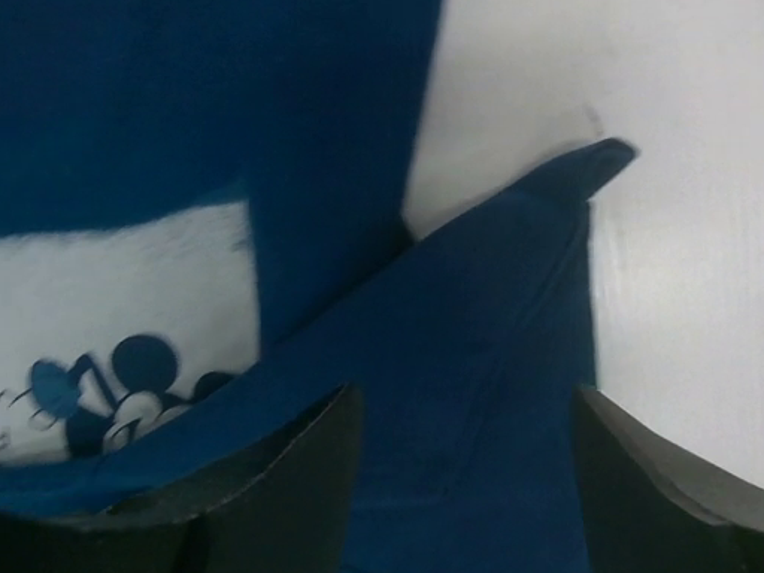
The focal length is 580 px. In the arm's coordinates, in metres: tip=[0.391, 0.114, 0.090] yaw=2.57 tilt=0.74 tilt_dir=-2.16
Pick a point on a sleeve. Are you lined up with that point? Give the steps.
Sleeve: at (479, 406)
Where the gripper would land, going straight down: (460, 358)
Gap right in the picture ≈ 0.007 m
Gap up in the picture ≈ -0.019 m
Picture right, in the arm's axes = (cos(yaw), sin(yaw)) = (cos(2.57), sin(2.57)) = (-0.841, 0.541)
Picture up, in the arm's axes = (-sin(yaw), cos(yaw)) = (-0.541, -0.841)
Move = gap right × picture right + gap up × picture up = 0.007 × (-0.841, 0.541) + (-0.019) × (-0.541, -0.841) = (0.004, 0.020) m
Goal = tip + move = (0.391, 0.114) + (0.004, 0.020) = (0.395, 0.134) m
Length of the move = √(0.004² + 0.020²) = 0.02040 m
Lined up (within 0.02 m)? 0.02040 ≥ 0.02, so no
